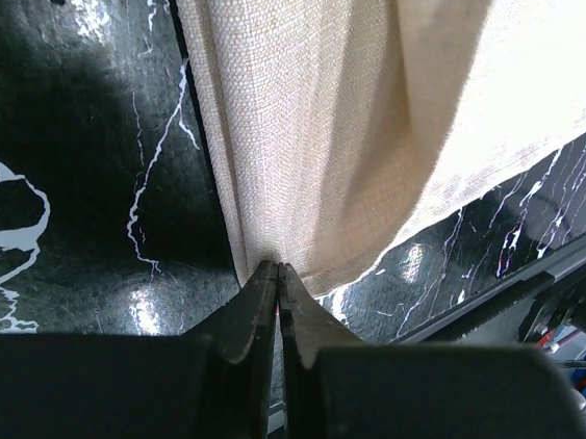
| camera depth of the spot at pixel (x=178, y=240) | 124 millimetres |
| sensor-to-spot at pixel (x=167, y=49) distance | 96 millimetres |
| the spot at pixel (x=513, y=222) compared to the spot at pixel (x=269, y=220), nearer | The spot at pixel (x=269, y=220) |
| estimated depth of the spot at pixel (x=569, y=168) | 281 millimetres |
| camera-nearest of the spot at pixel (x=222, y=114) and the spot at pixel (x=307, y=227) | The spot at pixel (x=222, y=114) |
